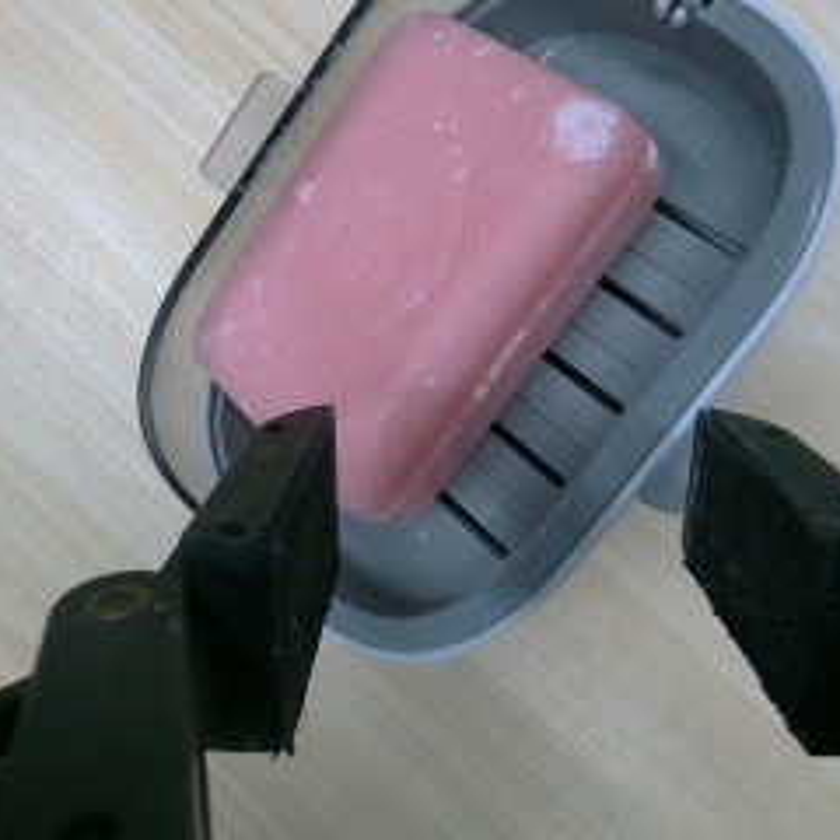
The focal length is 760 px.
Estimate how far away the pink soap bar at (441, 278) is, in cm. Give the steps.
Real size ≈ 5.8 cm
Endpoints: (298, 171), (539, 351)
Apparent size = √((539 - 298)² + (351 - 171)²) = 301 px
Depth = focal length × real size / apparent size = 760 × 5.8 / 301 = 14.6 cm
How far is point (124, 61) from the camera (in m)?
0.18
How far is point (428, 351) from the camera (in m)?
0.14
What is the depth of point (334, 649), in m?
0.20
